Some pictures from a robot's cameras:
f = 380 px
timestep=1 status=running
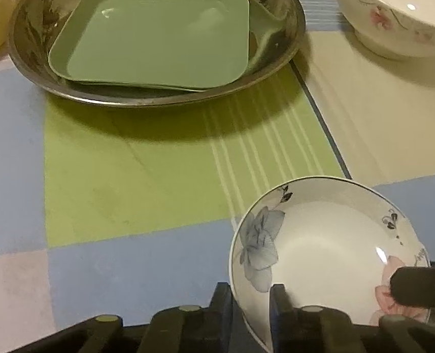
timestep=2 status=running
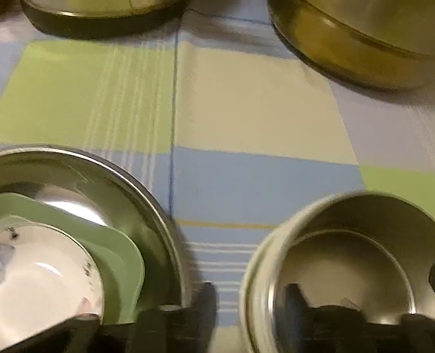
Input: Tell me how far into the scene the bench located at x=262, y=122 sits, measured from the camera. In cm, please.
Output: approx. 35.0 cm
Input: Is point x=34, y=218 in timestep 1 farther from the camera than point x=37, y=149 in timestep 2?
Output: nope
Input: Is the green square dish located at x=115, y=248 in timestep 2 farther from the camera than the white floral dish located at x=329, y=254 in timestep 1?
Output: yep
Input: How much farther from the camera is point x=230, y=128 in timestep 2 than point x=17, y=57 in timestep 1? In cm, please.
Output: 13.4 cm
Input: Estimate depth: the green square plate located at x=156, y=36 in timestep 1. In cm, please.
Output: approx. 27.0 cm
